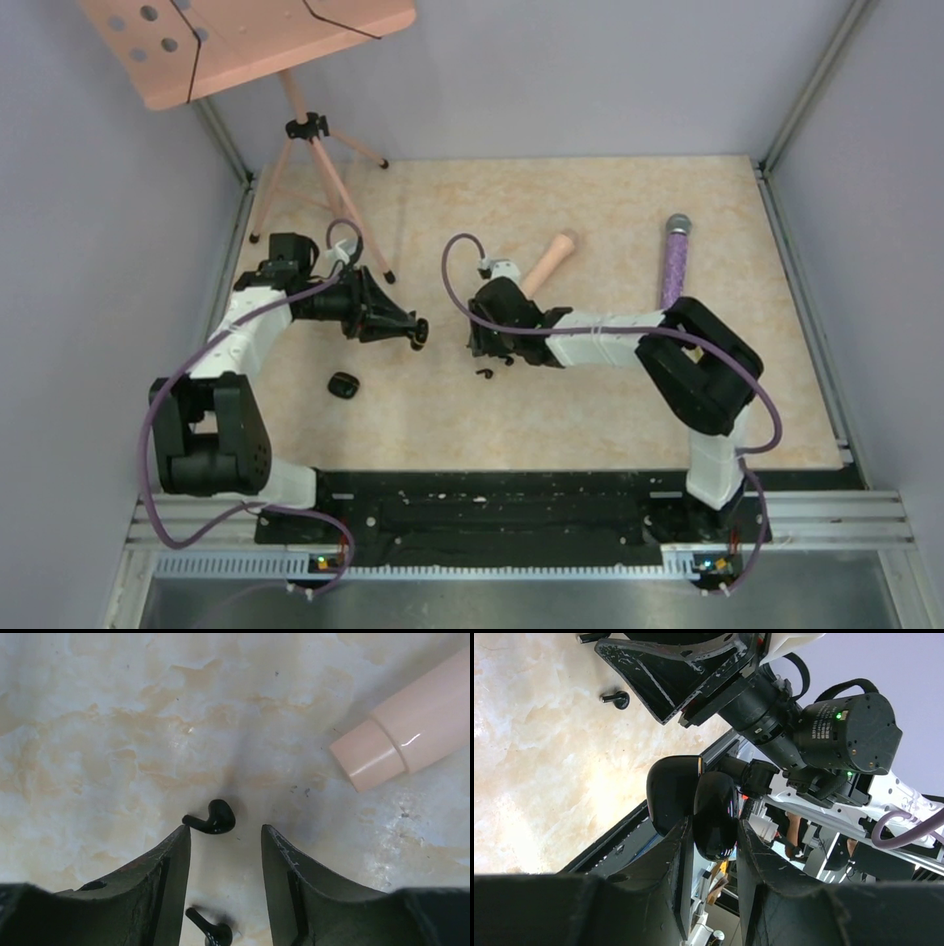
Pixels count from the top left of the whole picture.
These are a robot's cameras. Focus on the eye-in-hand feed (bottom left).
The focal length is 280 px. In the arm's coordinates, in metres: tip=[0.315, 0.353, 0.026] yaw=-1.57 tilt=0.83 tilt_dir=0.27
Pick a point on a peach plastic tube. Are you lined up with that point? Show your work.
Peach plastic tube: pixel (427, 717)
Where the gripper would land, going straight down: (229, 828)
Gap right in the image ≈ 0.083 m
Gap up in the image ≈ 0.051 m
Image right, in the arm's axes = (cos(yaw), sin(yaw)) = (cos(-1.57), sin(-1.57)) = (0.001, -1.000)
Image up, in the arm's axes = (-sin(yaw), cos(yaw)) = (1.000, 0.001)
Move = gap right × image right + gap up × image up = 0.083 × (0.001, -1.000) + 0.051 × (1.000, 0.001) = (0.051, -0.083) m
New position = tip + move = (0.315, 0.353) + (0.051, -0.083) = (0.366, 0.270) m
Length of the move = √(0.051² + (-0.083)²) = 0.097 m
Lined up (within 0.02 m)? 0.097 ≥ 0.02, so no
